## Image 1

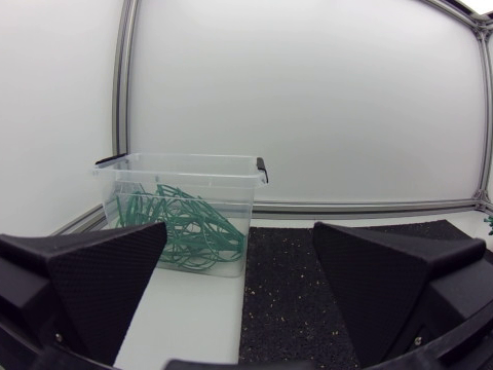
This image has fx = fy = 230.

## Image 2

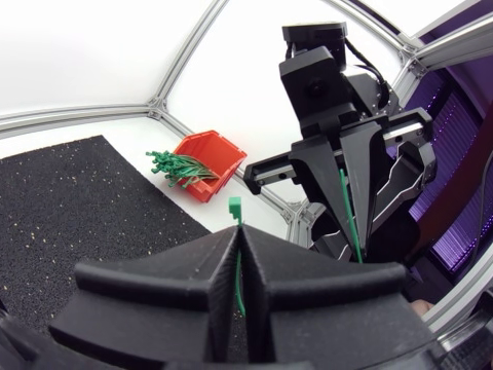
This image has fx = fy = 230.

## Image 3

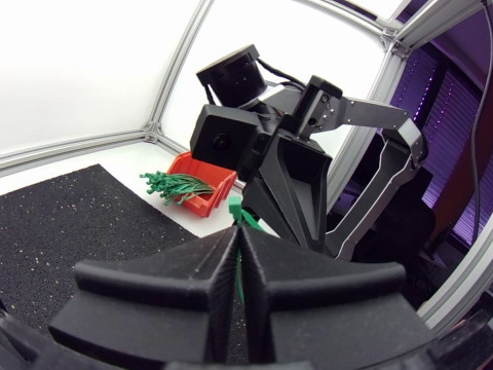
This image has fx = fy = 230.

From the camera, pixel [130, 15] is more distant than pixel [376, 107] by 182 mm.
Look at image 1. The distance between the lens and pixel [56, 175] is 364 mm.
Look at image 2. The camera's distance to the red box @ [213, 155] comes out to 745 mm.
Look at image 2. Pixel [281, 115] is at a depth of 786 mm.
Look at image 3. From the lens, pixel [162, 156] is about 837 mm away.
